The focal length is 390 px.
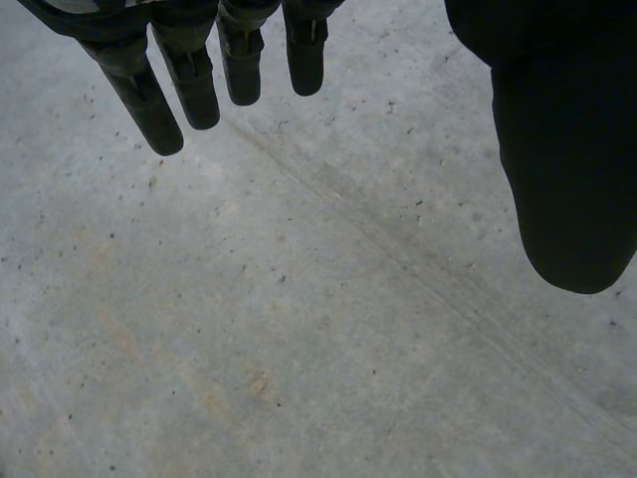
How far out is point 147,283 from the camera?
0.569 meters

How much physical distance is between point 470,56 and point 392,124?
0.607 feet

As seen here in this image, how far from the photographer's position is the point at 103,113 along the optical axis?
72.0 cm

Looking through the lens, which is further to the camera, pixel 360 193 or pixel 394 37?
pixel 394 37

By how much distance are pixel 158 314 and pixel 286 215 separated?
0.228 metres

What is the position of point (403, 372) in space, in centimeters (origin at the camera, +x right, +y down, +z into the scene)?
(10.2, 15.8, 47.1)

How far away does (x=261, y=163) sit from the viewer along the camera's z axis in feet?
2.032

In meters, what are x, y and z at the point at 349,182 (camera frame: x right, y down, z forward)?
(0.045, -0.089, 0.582)

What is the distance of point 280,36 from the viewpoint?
0.730 metres

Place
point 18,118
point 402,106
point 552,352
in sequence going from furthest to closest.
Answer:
point 18,118 > point 402,106 > point 552,352

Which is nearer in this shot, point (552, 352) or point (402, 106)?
point (552, 352)

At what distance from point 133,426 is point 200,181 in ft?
1.180

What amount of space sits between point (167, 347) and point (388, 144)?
43.2 centimetres

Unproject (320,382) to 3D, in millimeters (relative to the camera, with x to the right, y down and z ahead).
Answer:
(2, 173, 481)

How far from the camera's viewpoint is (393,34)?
26.90 inches

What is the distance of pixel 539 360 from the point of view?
17.86 inches

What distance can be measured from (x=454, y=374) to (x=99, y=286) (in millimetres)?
511

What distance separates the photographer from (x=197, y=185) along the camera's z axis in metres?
0.622

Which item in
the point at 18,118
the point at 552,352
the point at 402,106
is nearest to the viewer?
the point at 552,352

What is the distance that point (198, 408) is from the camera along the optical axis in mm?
491

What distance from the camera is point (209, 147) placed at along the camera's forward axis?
64.8 centimetres

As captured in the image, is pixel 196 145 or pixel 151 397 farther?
pixel 196 145

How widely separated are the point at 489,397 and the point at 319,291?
9.40 inches
